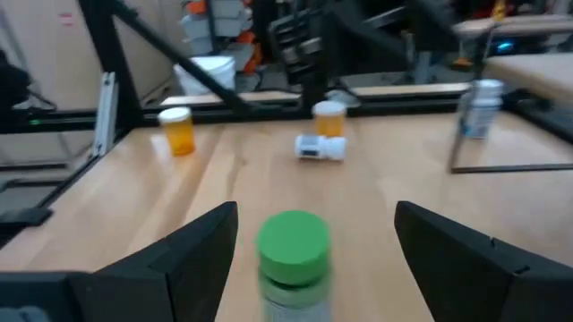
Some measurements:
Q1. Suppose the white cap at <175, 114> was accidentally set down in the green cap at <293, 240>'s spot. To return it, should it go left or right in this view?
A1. Left.

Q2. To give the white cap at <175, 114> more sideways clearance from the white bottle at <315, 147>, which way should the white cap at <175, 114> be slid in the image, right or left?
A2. Left.

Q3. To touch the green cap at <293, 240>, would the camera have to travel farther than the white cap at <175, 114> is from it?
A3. No.

